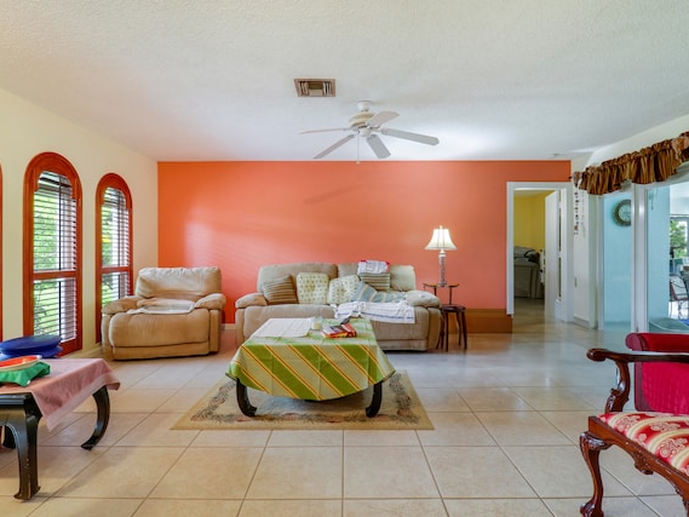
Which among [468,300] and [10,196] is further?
[468,300]

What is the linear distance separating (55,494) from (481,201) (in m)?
5.19

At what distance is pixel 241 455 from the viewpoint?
2.00 meters

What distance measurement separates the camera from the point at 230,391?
2.91 meters

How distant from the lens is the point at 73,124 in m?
3.67

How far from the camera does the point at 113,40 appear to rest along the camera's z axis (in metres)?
2.20

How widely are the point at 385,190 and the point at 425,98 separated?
2191 millimetres

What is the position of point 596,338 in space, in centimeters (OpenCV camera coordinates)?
(315, 100, 462)

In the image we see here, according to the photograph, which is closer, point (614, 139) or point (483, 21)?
point (483, 21)

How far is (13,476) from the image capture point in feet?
5.98

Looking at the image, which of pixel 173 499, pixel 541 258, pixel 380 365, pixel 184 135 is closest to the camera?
pixel 173 499

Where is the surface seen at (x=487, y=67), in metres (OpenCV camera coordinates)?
(0.99, -1.33, 2.56)

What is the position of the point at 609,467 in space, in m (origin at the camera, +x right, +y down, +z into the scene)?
(1.36, 1.08, 1.90)

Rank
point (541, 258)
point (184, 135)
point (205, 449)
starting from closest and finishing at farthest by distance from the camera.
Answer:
point (205, 449)
point (184, 135)
point (541, 258)

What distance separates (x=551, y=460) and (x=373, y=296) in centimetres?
256

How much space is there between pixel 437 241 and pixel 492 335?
4.81ft

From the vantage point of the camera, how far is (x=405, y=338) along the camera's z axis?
13.2ft

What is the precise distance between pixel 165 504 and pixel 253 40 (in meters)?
2.49

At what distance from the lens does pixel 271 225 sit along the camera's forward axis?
17.1 ft

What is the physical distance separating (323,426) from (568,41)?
2.82 m

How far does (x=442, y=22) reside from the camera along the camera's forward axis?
2070 millimetres

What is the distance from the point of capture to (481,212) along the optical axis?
5.25 metres

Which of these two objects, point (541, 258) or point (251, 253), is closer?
point (251, 253)
